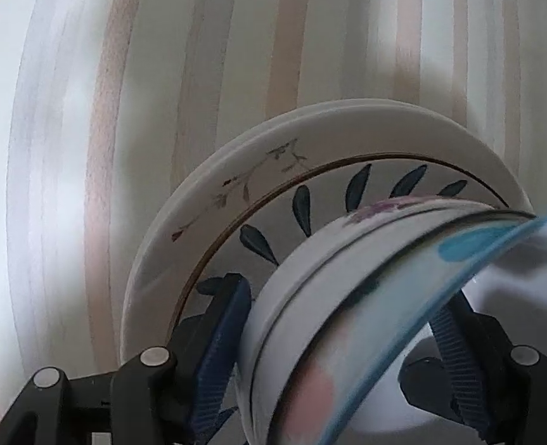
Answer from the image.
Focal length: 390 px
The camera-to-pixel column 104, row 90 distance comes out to 15.0 cm.
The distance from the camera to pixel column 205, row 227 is 12.5 cm.
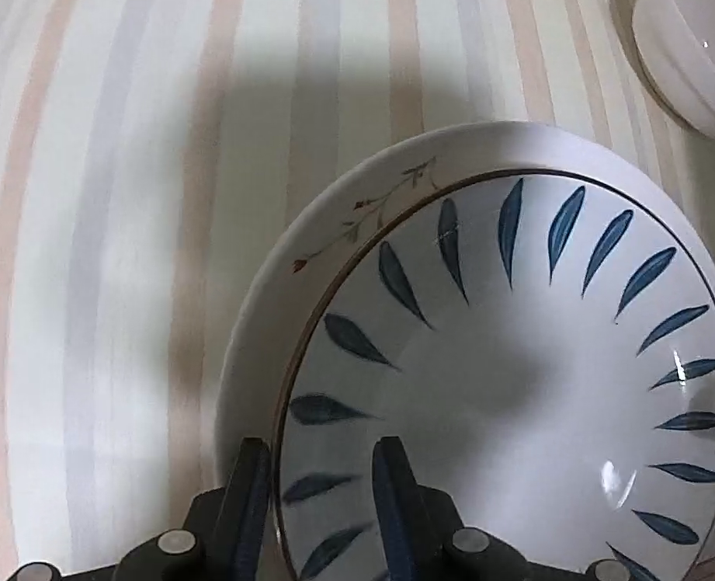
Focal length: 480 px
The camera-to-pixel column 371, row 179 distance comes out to 12.2 cm.
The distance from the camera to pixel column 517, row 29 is 19.9 cm.
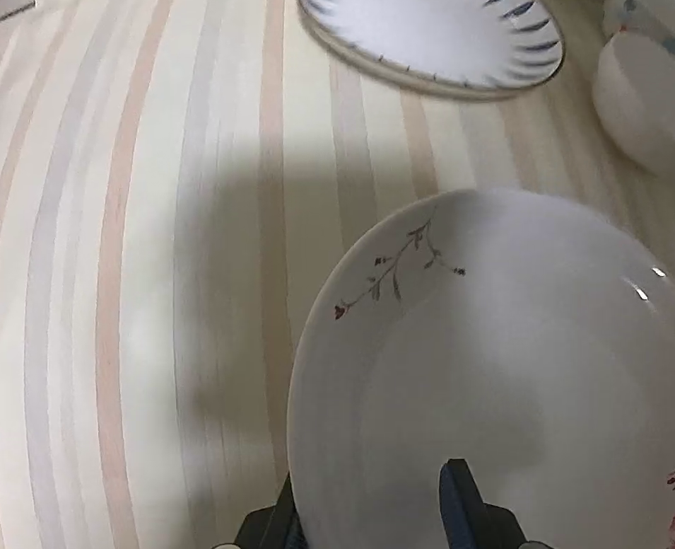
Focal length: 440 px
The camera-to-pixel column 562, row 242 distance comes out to 14.4 cm.
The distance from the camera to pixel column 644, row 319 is 14.4 cm.
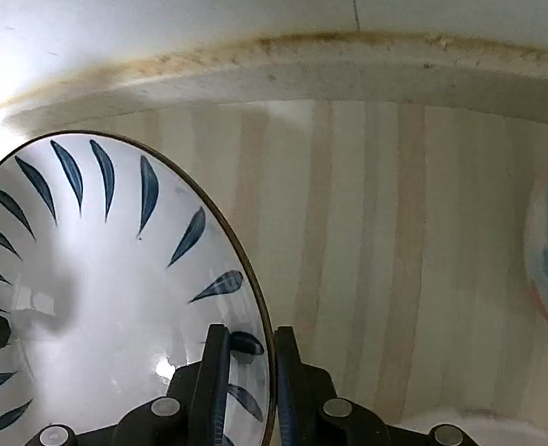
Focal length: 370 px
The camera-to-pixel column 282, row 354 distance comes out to 9.4 cm.
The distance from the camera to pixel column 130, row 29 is 14.5 cm.
